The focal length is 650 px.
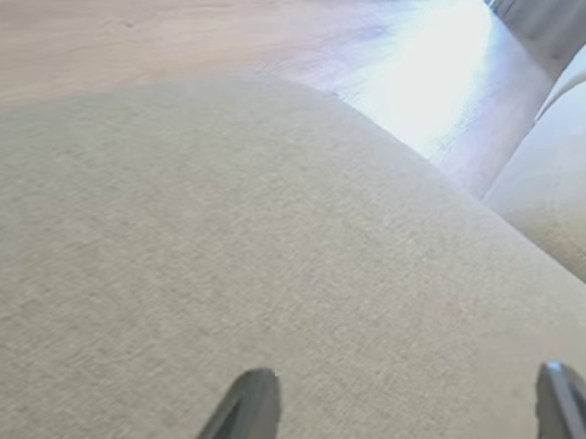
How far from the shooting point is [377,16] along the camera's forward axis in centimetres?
218.0

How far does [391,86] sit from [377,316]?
1.55 metres

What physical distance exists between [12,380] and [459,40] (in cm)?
258.4

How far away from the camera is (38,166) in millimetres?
284

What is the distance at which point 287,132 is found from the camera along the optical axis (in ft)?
1.32

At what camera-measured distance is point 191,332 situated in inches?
9.24

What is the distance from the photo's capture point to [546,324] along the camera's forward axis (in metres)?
0.35

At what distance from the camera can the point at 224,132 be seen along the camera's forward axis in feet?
1.21

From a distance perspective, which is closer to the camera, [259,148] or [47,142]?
[47,142]

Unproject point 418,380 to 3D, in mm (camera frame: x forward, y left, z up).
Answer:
(261, -51, -66)

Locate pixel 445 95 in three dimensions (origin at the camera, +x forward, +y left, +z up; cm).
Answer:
(195.5, -44.8, 36.4)

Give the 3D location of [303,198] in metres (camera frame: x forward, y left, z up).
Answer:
(0.342, -0.006, 0.010)

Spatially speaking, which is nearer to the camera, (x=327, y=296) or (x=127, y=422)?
(x=127, y=422)

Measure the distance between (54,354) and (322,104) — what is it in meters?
0.31

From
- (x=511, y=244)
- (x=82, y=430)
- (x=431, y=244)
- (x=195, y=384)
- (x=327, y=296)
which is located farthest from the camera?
(x=511, y=244)

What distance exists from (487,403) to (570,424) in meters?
0.20

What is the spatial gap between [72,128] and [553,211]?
49.9cm

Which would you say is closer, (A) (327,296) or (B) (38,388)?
(B) (38,388)

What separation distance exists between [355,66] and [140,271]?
61.19 inches

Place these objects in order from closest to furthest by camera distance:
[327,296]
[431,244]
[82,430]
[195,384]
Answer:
[82,430] < [195,384] < [327,296] < [431,244]

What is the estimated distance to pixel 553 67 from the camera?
3.31m

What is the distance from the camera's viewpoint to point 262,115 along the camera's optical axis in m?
0.41

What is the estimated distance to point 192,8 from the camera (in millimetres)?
1472
